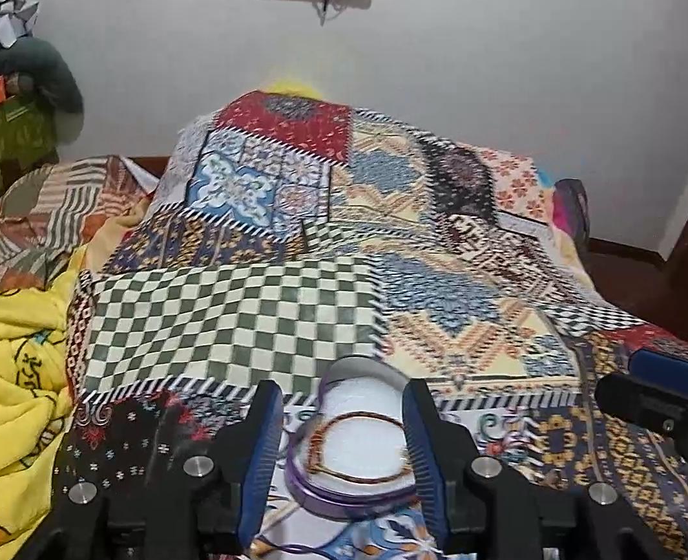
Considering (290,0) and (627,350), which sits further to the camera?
(290,0)

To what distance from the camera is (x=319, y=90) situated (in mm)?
1338

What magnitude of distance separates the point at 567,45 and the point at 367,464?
65.28 inches

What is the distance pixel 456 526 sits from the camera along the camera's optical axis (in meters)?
0.064

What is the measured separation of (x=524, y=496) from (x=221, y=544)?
61 mm

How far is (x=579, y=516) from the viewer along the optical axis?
6.0cm

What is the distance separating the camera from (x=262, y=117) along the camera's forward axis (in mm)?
648

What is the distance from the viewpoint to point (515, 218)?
0.703 meters

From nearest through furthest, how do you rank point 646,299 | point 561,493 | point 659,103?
1. point 561,493
2. point 659,103
3. point 646,299

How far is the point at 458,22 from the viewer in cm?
116.4

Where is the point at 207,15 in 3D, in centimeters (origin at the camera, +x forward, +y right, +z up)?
(111.6, -48.2, 94.1)

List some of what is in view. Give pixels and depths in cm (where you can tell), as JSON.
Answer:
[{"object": "patchwork bedspread", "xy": [279, 315], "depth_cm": 29.6}, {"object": "thin reddish-brown bracelet", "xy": [363, 448]}, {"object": "heart-shaped purple box", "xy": [337, 500], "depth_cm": 18.3}]

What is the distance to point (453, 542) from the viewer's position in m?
0.063

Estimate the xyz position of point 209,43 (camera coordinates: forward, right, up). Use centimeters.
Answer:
(118.7, -48.2, 85.4)

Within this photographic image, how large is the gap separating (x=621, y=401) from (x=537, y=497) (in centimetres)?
9.3

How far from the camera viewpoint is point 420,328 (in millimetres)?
304

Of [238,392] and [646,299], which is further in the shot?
[646,299]

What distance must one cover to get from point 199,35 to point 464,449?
1520 mm
